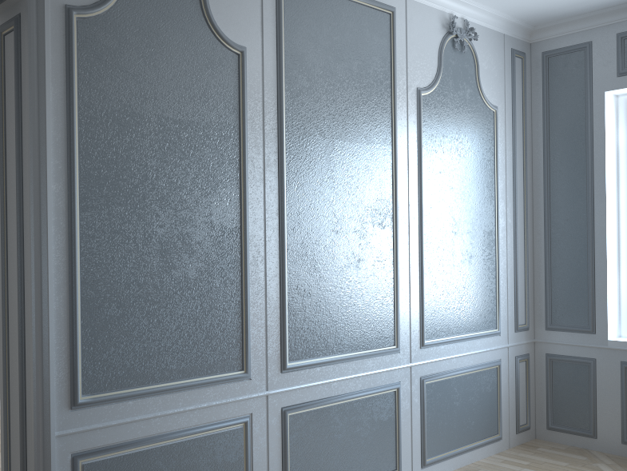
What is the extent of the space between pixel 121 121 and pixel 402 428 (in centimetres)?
221

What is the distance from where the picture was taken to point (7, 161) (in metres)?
2.58

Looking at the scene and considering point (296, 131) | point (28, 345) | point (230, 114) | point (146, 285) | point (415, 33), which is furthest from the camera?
point (415, 33)

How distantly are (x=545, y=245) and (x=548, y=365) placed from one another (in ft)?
2.60

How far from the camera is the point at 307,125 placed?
3.35 m

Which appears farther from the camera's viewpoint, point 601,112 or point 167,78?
point 601,112

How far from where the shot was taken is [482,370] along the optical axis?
4.33 meters

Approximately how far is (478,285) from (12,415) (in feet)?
9.08

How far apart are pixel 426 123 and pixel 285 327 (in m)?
1.52

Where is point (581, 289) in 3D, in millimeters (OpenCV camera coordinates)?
(1717, 343, 4554)

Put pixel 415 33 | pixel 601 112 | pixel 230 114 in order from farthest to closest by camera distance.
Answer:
pixel 601 112
pixel 415 33
pixel 230 114

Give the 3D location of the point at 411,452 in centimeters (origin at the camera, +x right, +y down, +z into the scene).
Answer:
(54, 118, 385)

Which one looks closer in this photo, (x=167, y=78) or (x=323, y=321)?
(x=167, y=78)

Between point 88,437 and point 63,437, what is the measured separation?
94 mm

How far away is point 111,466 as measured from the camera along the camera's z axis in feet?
8.55

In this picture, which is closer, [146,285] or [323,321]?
[146,285]

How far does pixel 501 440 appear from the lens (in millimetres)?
4486

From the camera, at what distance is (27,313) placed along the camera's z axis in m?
2.45

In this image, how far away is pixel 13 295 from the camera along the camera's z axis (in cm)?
255

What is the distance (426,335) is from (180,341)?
164 centimetres

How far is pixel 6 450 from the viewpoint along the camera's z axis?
101 inches

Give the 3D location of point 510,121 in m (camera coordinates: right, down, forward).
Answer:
(1.28, -0.73, 4.63)

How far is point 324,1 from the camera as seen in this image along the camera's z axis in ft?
11.3
